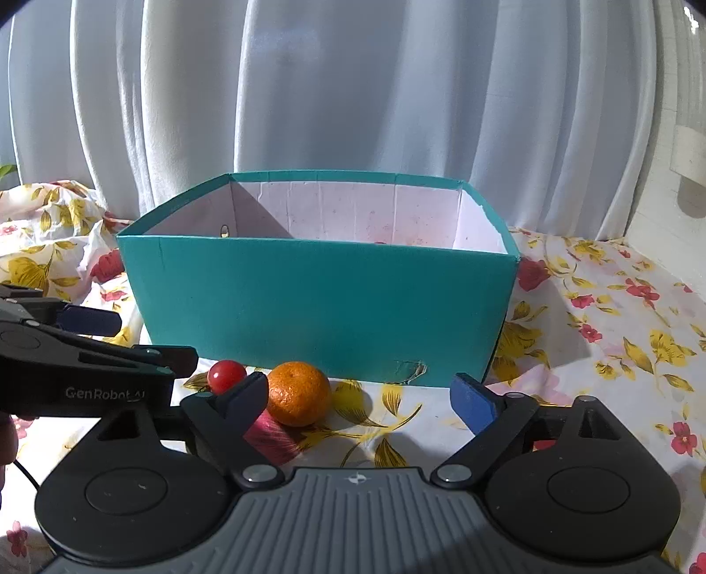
deeper of pixel (347,434) and pixel (157,181) = pixel (157,181)
depth to pixel (292,87) (cm) = 36.4
measured depth of pixel (430,91) (cm) = 38.0
estimated depth of pixel (268,227) (cm) = 39.8
pixel (292,87)–pixel (437,263) distance (cm) = 34.3
lens-to-pixel (437,263) distance (cm) = 17.8
pixel (268,227) / pixel (430,91) distance (cm) = 28.8
